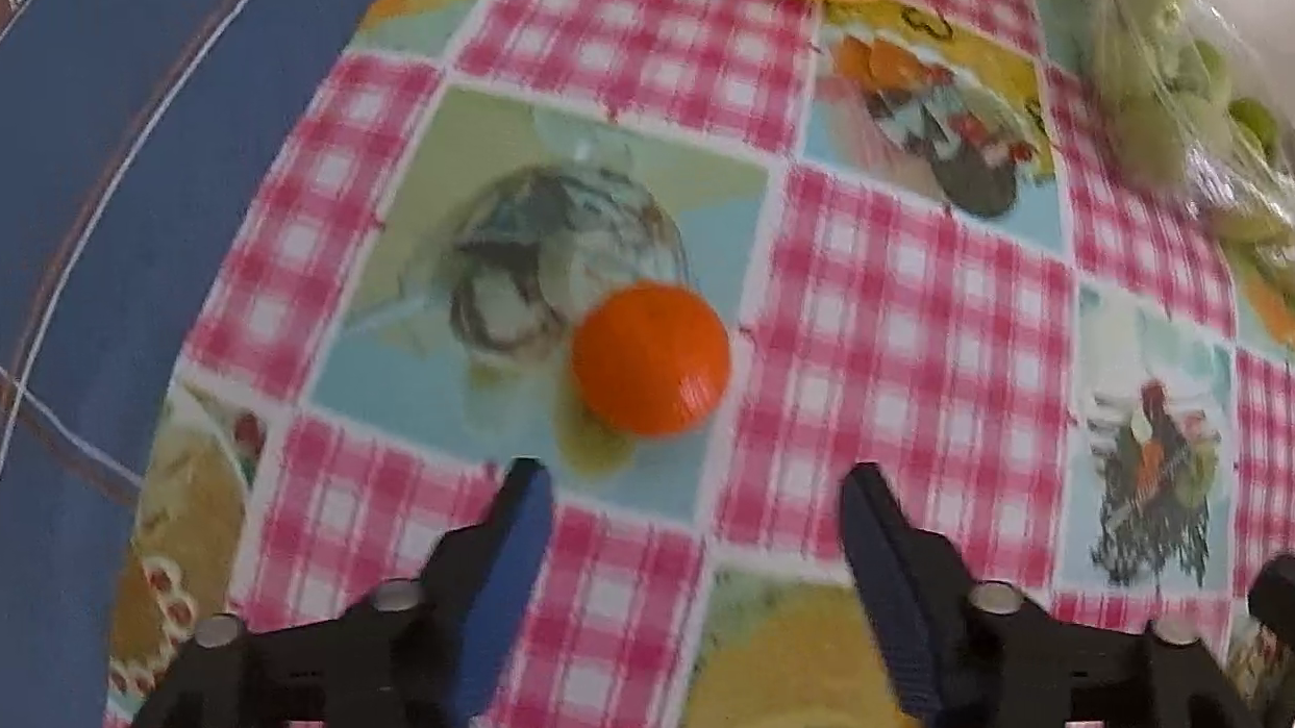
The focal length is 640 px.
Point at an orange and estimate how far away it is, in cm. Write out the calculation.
Pixel: (652, 352)
Opposite edges: (572, 359), (729, 359)
Apparent size = 729 - 572 = 157 px
Actual size ≈ 3.9 cm
Distance from the camera = focal length * actual size / apparent size = 640 * 3.9 / 157 = 15.9 cm
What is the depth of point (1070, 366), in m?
0.211
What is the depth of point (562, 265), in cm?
18.9
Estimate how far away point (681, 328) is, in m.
0.155
